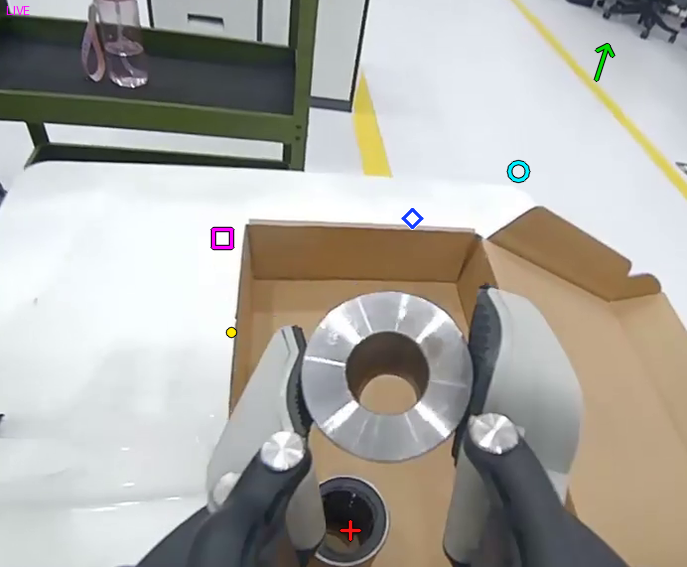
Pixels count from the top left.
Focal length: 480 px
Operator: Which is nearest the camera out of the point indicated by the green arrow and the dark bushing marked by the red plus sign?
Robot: The dark bushing marked by the red plus sign
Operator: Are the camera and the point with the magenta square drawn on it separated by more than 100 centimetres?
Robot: No
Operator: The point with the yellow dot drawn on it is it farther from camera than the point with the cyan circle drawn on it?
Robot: No
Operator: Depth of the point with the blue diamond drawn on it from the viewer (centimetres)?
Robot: About 55.9 centimetres
